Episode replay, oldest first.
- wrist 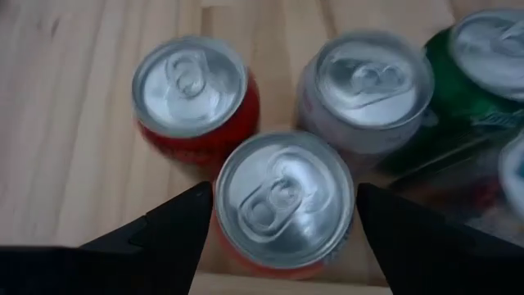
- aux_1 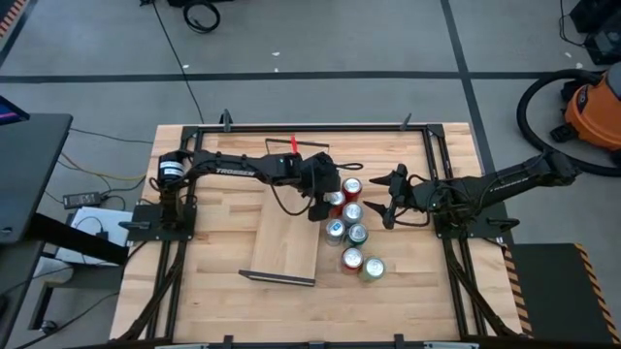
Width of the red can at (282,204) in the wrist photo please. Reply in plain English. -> About 5.6cm.
